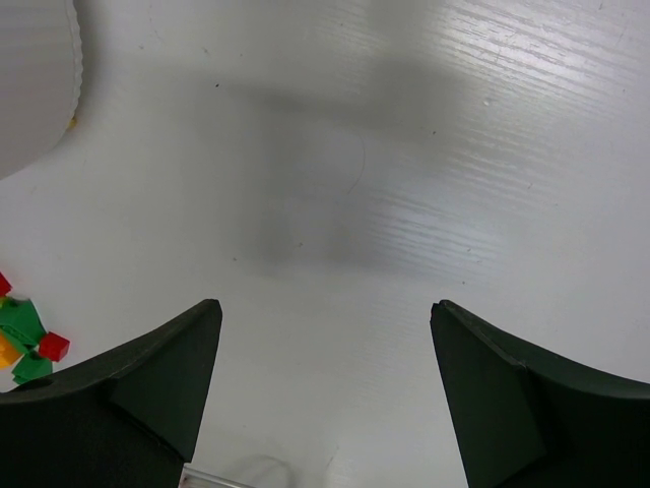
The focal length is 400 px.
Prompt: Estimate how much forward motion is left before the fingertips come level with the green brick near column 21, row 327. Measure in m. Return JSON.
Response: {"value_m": 0.058}

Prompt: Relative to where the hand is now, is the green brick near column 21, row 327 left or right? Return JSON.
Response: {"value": "left"}

